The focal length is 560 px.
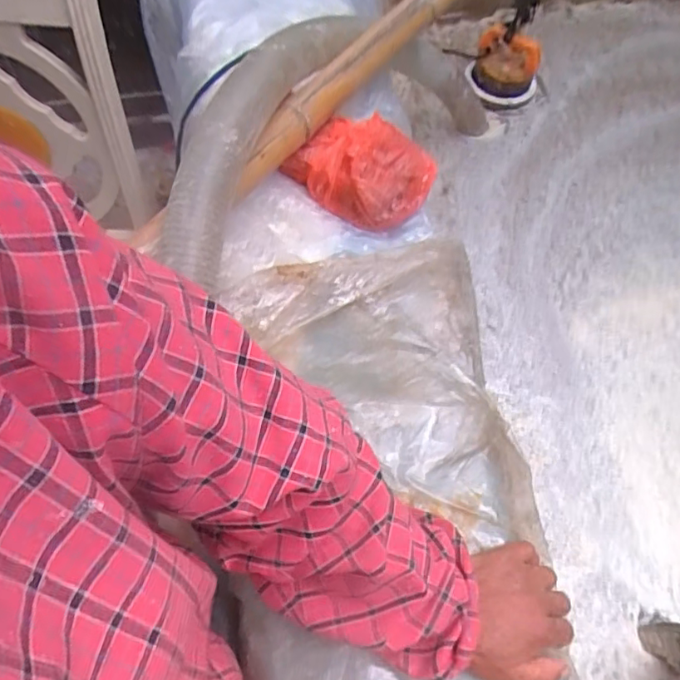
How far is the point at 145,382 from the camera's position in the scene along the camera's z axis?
8.85 inches

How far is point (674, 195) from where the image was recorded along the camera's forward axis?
35.59 inches

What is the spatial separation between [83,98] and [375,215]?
0.52 m

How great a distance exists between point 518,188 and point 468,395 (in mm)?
510

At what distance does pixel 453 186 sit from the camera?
3.026 feet

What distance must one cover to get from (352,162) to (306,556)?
390 millimetres

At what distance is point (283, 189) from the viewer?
65.1cm

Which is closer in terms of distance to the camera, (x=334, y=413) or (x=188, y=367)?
(x=188, y=367)

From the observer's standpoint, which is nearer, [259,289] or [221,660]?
[221,660]

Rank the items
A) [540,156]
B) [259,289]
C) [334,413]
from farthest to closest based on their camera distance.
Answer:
1. [540,156]
2. [259,289]
3. [334,413]

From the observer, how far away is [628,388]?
0.76m

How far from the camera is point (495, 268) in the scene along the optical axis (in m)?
0.84

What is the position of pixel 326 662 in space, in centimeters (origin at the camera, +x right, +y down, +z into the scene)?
(-1.0, 24.4, 42.2)

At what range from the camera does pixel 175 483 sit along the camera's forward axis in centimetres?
26.3

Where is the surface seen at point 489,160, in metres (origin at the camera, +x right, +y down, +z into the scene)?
(0.252, -0.303, 0.943)

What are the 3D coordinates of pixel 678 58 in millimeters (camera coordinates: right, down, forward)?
(606, -504, 998)

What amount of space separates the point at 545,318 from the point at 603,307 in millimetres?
90

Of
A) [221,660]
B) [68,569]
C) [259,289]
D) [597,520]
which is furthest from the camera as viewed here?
[597,520]

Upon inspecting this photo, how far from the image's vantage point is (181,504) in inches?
11.36

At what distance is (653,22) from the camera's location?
101.8cm

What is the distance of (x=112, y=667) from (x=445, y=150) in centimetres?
91.3

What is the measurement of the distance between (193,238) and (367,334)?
18.8cm

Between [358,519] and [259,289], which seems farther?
[259,289]
